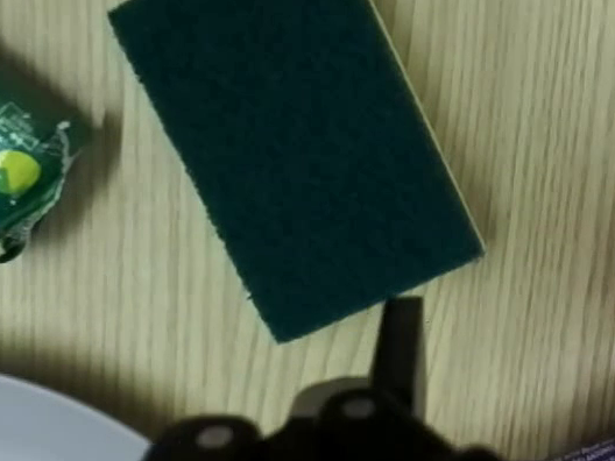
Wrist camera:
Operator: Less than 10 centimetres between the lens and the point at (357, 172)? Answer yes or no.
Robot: no
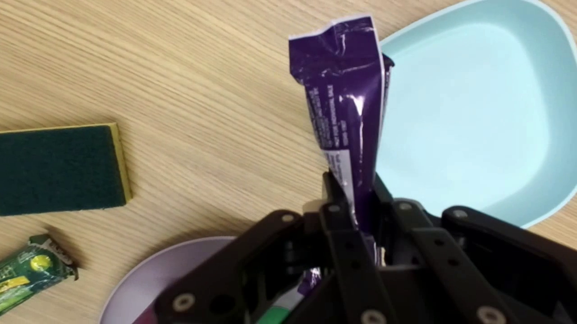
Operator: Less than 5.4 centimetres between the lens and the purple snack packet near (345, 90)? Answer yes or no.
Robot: no
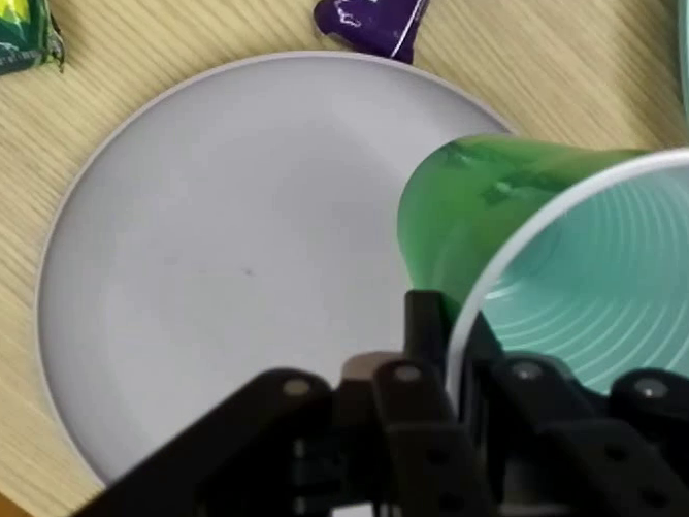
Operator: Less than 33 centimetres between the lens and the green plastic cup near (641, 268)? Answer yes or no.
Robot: yes
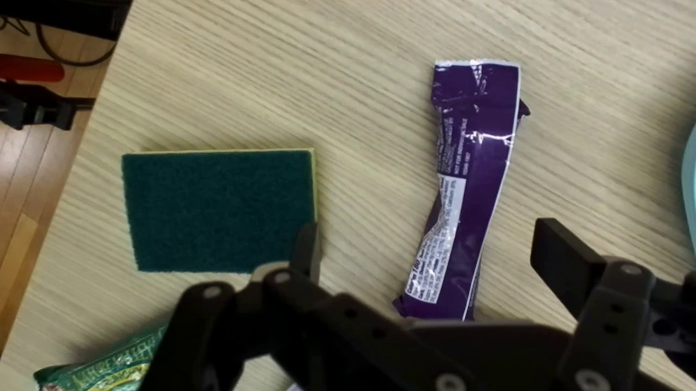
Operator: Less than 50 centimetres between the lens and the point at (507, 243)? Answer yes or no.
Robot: yes
